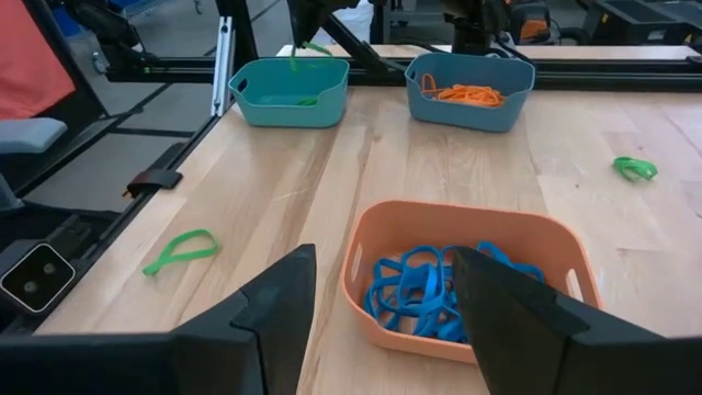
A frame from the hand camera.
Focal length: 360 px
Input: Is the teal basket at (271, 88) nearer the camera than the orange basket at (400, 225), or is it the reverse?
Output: the orange basket
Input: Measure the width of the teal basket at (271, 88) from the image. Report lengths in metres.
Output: about 0.145m
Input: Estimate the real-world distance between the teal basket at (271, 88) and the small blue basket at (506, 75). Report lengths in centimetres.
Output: about 33.8cm
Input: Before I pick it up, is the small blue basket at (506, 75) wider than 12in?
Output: nope
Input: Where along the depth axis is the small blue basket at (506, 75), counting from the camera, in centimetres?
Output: about 48.9cm
